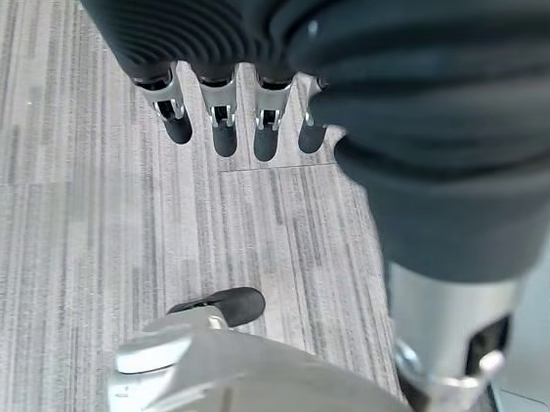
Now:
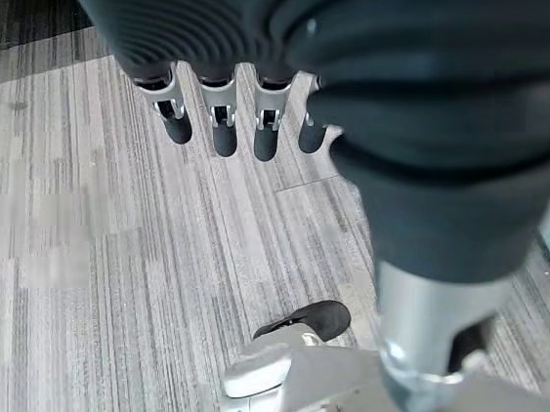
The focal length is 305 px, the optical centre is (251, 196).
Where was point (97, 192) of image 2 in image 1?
[28, 136]
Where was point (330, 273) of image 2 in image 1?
[257, 262]
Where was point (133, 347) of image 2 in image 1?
[40, 305]
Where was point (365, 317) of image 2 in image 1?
[279, 308]
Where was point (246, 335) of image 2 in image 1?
[161, 310]
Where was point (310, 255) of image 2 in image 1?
[241, 241]
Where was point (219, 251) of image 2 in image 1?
[150, 222]
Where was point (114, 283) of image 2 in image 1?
[31, 237]
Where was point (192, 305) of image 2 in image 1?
[111, 272]
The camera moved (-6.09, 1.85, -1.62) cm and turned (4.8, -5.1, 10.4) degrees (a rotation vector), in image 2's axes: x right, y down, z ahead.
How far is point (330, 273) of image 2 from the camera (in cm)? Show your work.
In image 1: (257, 262)
Lens distortion: small
Without the rotation = (257, 262) rotated by (-4.8, 5.1, -10.4) degrees = (299, 285)
Parallax in x = 299 - 330 = -31 px
Pixels from centre = 299 - 251 = 48 px
Depth = (focal length × move right - pixels from centre × move ahead) / parallax = (305 × (-6.09) - 48 × (-1.62)) / (-31) = (-1857.45 - (-77.76)) / (-31) = -1779.69 / (-31) = 57.4 cm
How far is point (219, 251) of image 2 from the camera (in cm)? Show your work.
In image 1: (150, 222)
Lens distortion: small
Without the rotation = (150, 222) rotated by (-4.8, 5.1, -10.4) degrees = (187, 262)
Parallax in x = 187 - 219 = -32 px
Pixels from centre = 187 - 251 = -64 px
Depth = (focal length × move right - pixels from centre × move ahead) / parallax = (305 × (-6.09) - (-64) × (-1.62)) / (-32) = (-1857.45 - 103.68) / (-32) = -1961.13 / (-32) = 61.3 cm
